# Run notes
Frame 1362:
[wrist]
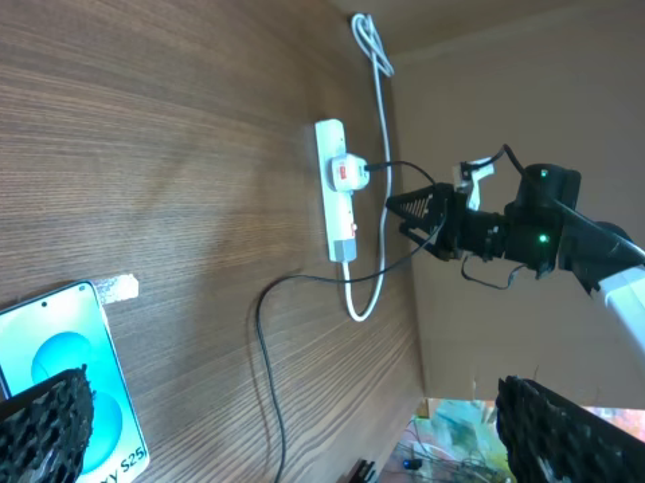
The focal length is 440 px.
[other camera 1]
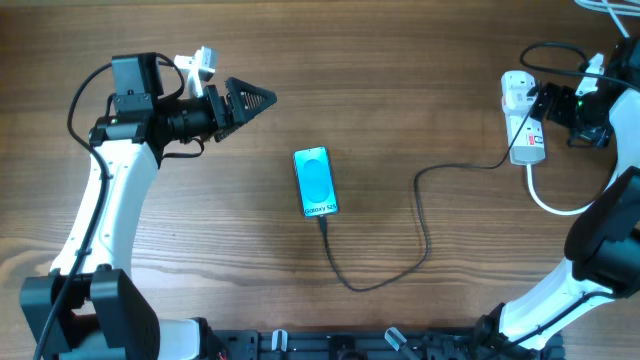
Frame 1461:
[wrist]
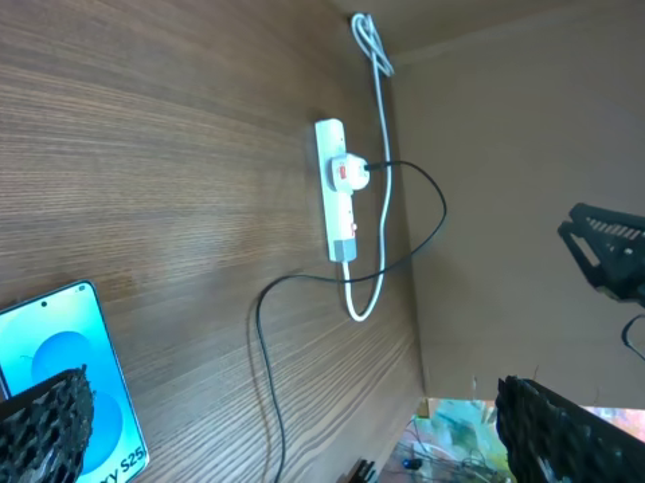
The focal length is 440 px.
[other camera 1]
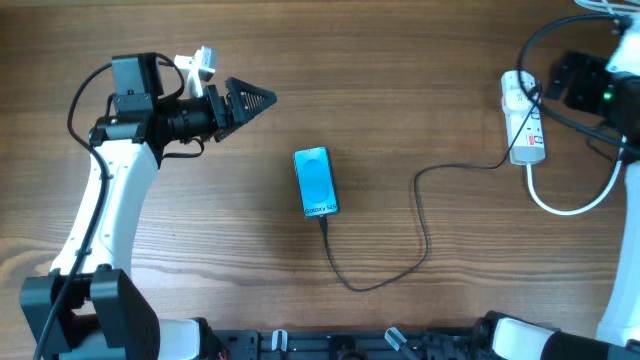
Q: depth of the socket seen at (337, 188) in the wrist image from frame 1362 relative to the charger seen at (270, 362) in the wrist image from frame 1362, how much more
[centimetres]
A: about 13.2cm
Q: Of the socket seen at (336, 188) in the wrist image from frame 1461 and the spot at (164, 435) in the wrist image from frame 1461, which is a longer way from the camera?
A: the socket seen at (336, 188) in the wrist image from frame 1461
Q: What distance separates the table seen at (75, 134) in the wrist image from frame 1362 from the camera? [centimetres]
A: about 29.1cm
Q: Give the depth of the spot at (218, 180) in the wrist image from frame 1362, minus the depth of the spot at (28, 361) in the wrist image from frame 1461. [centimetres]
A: 17.8cm
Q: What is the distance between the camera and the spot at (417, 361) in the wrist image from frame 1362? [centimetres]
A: about 97.6cm
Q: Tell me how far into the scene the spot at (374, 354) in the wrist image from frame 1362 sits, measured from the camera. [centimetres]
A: about 74.6cm
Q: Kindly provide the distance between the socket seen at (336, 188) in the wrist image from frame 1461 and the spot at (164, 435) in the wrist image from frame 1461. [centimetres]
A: about 38.3cm
